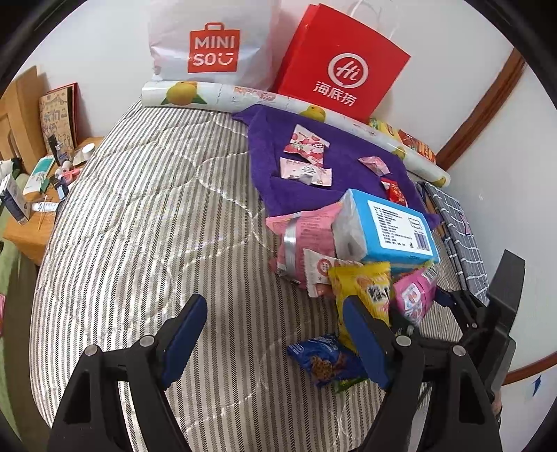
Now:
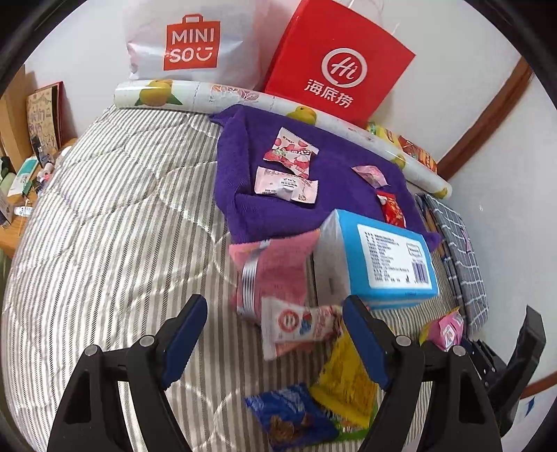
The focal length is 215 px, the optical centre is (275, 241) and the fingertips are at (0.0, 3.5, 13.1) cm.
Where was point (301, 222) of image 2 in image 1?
[322, 199]
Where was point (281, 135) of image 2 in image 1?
[297, 131]
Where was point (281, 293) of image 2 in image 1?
[315, 248]
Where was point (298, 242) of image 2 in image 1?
[325, 211]
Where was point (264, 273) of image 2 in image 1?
[301, 233]
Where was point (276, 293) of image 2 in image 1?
[312, 248]
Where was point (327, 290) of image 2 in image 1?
[346, 252]
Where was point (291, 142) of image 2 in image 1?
[306, 137]
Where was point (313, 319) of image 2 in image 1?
[341, 267]
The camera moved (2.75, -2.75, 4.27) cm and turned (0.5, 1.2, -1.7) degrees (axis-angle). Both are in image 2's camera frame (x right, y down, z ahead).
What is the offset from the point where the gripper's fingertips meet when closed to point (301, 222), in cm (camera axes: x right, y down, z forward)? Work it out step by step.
In image 1: (322, 199)
Lens distortion: small
Without the rotation = (322, 199) rotated by (-0.5, -1.2, 1.7) degrees = (318, 202)
Disparity in y = 202 - 222 = -20 px
Pixels from centre = 202 - 241 = -39 px
Depth = (focal length * move down - pixels from centre * move ahead) / disparity = (215 * (-2.75) - (-39) * 4.27) / (-20) = (-591.25 - (-166.53)) / (-20) = -424.72 / (-20) = 21.2 cm
Right of the camera = (x - centre x) * depth / focal length = (301 - 275) * 21.2 / 215 = 2.6 cm
Down from the camera = (y - centre y) * depth / focal length = (222 - 241) * 21.2 / 215 = -1.9 cm
Offset = (right, down, depth) - fingertips = (2.6, -1.9, 21.2) - (0.0, 3.5, 13.1) = (2.6, -5.4, 8.1) cm
Would the fingertips close on that exact spot? no
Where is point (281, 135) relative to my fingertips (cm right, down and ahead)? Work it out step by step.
In image 1: (297, 131)
Lens distortion: too large to triangulate
Depth by eye ~ 29.2 cm
Right of the camera ~ 1.0 cm
Down from the camera ~ -15.8 cm
Offset = (right, down, depth) - fingertips = (1.0, -15.8, 29.2) - (0.0, 3.5, 13.1) = (1.0, -19.3, 16.1) cm
Would the fingertips close on that exact spot? no
